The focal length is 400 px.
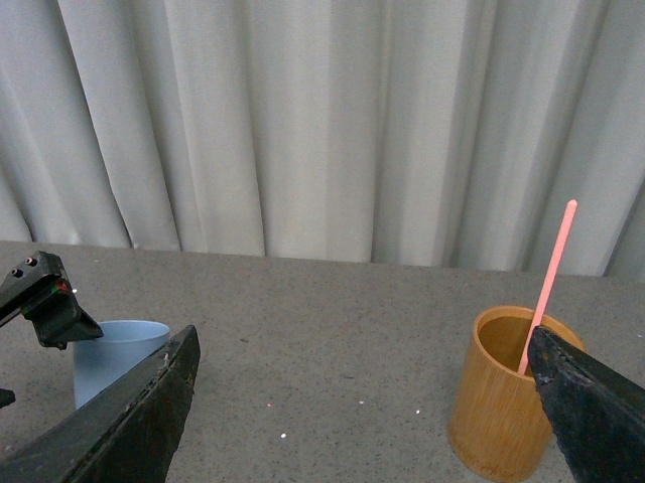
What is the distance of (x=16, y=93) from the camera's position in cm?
55.0

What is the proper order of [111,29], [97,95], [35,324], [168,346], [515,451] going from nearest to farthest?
[168,346] → [35,324] → [515,451] → [111,29] → [97,95]

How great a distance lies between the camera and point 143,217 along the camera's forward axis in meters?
0.632

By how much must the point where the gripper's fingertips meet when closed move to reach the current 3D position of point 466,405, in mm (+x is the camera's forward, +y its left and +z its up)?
(232, -111, -110)

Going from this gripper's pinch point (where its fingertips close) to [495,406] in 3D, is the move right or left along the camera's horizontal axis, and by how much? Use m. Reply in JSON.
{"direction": "right", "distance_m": 0.122}

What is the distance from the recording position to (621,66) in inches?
19.37

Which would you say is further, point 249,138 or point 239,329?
point 249,138

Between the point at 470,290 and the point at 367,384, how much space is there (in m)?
0.236

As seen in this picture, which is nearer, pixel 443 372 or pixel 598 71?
pixel 443 372

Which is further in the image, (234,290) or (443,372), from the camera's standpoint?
(234,290)

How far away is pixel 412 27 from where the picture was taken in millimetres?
484

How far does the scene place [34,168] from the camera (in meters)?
0.630

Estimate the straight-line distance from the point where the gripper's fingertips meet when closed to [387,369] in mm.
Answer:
372

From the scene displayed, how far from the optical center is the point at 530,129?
0.514 meters

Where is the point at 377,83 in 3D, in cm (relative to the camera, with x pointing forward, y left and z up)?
(51.3, -7.0, 21.0)

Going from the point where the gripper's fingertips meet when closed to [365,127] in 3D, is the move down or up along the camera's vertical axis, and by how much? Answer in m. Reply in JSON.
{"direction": "up", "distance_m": 0.181}

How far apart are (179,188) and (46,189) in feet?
0.744

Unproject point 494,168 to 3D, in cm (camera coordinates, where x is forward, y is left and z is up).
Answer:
(56.9, -24.4, 11.1)

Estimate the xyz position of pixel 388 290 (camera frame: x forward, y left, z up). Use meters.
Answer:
(0.574, -0.094, -0.063)

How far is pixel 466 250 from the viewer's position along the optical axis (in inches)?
25.34

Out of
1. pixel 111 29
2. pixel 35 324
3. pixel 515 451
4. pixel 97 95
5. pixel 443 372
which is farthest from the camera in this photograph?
pixel 97 95

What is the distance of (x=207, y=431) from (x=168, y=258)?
33.3 centimetres

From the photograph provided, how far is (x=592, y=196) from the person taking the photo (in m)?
0.565

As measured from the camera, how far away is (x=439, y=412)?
15.79 inches

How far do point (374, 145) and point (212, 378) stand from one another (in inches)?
14.32

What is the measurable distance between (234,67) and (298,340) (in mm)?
349

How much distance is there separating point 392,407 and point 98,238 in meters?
0.552
